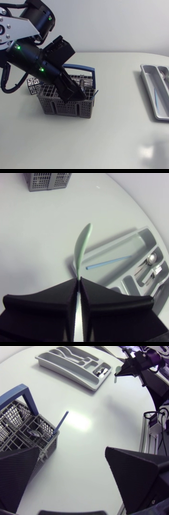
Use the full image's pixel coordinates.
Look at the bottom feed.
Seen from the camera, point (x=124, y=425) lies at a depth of 41.6 cm.
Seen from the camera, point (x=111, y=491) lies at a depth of 29.9 cm.
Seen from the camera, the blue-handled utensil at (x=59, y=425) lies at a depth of 18.9 cm.
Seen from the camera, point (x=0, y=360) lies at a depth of 40.4 cm.
